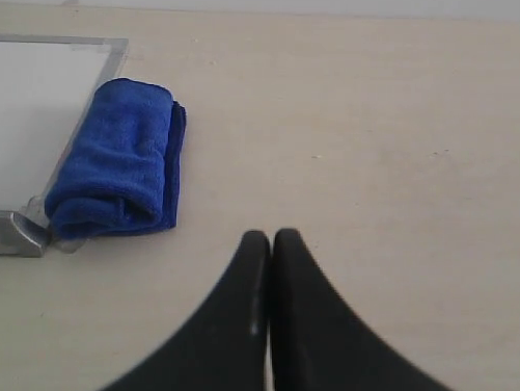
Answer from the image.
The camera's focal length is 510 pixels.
For my lab report, what is the width of the blue cloth at pixel x=115, y=186, in cm? Number only. 7.8
